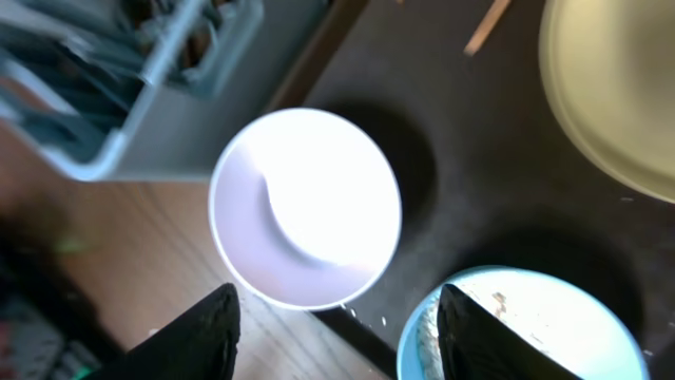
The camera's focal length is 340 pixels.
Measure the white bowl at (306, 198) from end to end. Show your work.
Physical size: about 11.9 cm
Opposite edges: (305, 109), (305, 308)
Size in pixels = 308 - 109 = 199 px
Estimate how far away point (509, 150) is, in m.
0.216
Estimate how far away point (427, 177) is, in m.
0.230
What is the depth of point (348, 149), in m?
0.210
